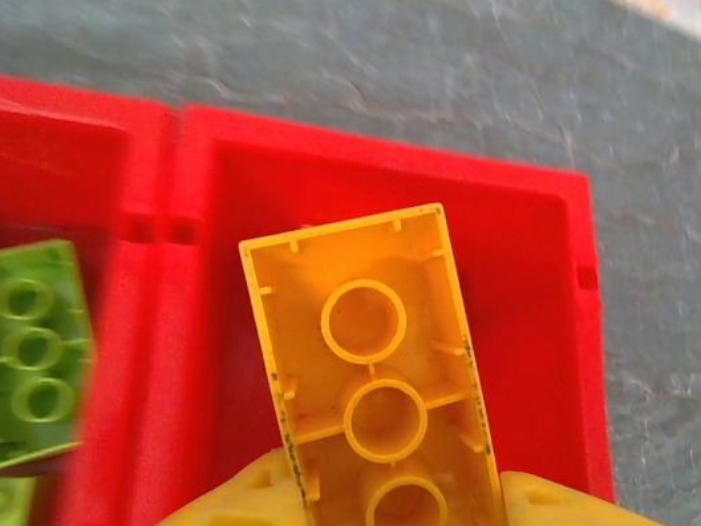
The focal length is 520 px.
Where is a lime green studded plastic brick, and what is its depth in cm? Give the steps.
Location: (40, 320)
Endpoints: (42, 243), (42, 456)
Apparent span = 456 − 243 = 213 px
Physical span ≈ 6.4 cm
Distance from the camera = focal length × physical span / apparent span = 520 × 6.4 / 213 = 15.6 cm
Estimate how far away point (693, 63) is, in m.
0.309
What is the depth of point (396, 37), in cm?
25.0
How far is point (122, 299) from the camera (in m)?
0.116
